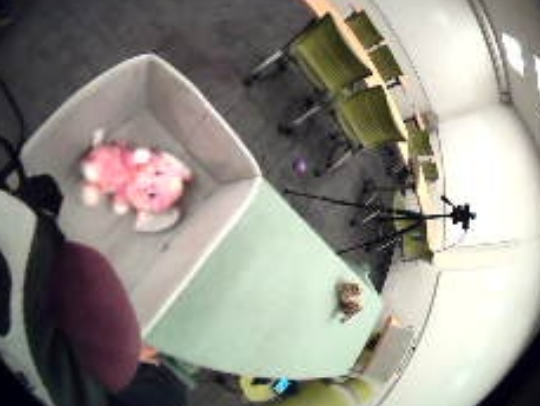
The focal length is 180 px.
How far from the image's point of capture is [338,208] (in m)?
1.57

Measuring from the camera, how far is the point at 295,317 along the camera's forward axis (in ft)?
1.41

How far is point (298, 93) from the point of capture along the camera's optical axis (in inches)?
58.01

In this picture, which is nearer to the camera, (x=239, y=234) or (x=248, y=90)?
(x=239, y=234)

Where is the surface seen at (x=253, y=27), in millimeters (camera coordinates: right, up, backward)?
(-134, 1802, -1294)

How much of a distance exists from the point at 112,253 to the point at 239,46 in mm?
1747

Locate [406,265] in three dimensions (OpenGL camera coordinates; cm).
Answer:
(193.6, -92.0, -210.1)

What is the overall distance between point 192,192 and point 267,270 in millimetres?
237

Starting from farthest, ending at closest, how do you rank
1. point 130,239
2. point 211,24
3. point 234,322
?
point 211,24 > point 234,322 > point 130,239

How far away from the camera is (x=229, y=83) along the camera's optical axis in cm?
112.1

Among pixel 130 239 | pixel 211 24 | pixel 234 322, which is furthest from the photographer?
pixel 211 24

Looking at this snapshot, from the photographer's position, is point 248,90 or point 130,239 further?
point 248,90

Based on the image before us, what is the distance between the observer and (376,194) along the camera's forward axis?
189.2 cm

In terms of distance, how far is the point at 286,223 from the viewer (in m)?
0.43

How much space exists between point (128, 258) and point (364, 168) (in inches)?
82.94

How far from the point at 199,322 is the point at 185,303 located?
0.178 feet

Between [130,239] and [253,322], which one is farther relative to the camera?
[253,322]

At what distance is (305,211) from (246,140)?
2.286ft

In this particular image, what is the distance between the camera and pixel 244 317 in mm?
362

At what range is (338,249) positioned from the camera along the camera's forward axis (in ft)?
5.06

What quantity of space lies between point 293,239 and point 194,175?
27.2 centimetres

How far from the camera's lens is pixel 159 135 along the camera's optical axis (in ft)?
0.91

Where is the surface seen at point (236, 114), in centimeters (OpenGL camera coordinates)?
(-22.8, 62.4, -114.8)
